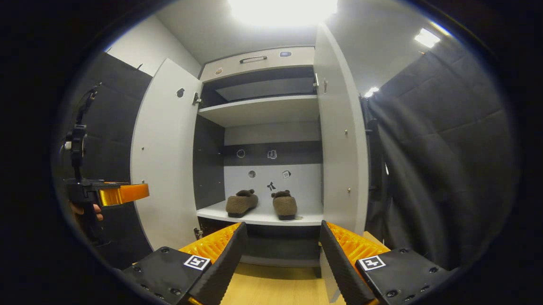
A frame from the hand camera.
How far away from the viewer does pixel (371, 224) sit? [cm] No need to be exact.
92 cm
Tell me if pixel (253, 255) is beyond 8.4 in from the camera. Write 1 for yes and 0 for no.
1
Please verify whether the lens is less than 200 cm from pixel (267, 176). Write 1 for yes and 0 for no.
1
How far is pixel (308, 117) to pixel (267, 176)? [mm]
376 mm
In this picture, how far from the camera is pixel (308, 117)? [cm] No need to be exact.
68 cm
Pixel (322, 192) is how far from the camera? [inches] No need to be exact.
27 in
